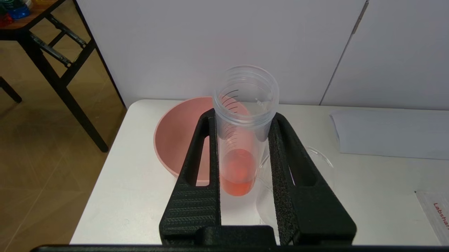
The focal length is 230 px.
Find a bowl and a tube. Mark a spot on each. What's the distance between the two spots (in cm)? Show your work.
Bowl: at (175, 139), depth ≈ 36.4 cm
Tube: at (242, 139), depth ≈ 11.7 cm
Difference across the image ≈ 8.8 cm
Depth difference = 36.4 - 11.7 = 24.7 cm
Straight-line distance = √(difference across the image² + depth difference²) = √(8.8² + 24.7²) = 26.2 cm
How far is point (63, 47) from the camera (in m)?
1.867
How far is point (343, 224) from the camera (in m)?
0.064
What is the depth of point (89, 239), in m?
0.303
